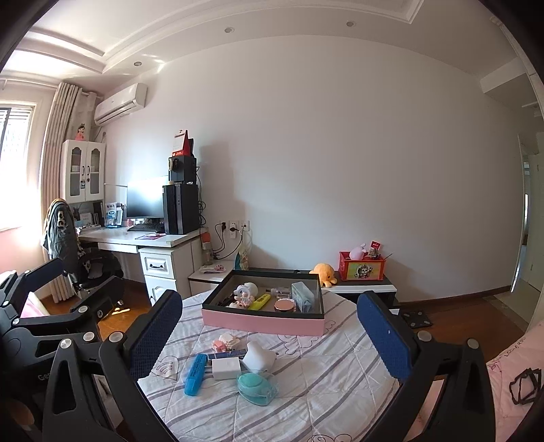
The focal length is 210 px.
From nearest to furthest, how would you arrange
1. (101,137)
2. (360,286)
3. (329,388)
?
(329,388), (360,286), (101,137)

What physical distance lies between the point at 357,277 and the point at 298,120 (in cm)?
129.8

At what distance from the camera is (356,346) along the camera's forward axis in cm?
36.2

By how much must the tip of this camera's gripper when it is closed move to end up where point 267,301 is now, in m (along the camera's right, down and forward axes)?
(-0.002, 0.157, 0.448)

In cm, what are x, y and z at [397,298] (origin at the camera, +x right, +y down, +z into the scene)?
(118.1, 59.4, 158.9)

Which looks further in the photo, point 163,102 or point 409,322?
point 163,102

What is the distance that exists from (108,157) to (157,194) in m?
1.142

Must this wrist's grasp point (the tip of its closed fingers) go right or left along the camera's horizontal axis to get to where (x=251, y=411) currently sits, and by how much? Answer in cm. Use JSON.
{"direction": "left", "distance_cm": 2.6}

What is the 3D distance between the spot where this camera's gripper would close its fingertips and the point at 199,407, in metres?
0.268

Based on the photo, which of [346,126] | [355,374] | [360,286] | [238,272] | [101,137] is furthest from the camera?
[101,137]

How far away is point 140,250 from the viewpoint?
127.4 centimetres

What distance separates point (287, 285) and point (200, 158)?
145.5cm

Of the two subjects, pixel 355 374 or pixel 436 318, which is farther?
pixel 436 318

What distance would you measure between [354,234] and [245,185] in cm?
95.4

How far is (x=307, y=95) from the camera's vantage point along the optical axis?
145.1 cm

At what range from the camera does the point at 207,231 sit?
1.726 metres

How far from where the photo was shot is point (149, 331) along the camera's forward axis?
72 millimetres

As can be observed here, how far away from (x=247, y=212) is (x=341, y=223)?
0.752 meters

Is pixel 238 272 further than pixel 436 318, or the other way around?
pixel 436 318

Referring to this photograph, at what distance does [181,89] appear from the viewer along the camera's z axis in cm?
159.6

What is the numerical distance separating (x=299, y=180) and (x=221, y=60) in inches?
57.09

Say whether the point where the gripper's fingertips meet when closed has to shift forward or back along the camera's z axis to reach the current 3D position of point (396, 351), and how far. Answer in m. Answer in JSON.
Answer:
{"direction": "back", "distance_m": 0.065}

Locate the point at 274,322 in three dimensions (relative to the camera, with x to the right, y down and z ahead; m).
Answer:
(0.015, 0.196, 0.429)

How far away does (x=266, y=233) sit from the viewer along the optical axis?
5.517ft

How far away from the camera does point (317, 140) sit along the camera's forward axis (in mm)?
1507

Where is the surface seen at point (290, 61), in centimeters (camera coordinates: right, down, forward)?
(20.1, -154.2, 140.3)

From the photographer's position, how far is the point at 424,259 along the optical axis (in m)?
1.491
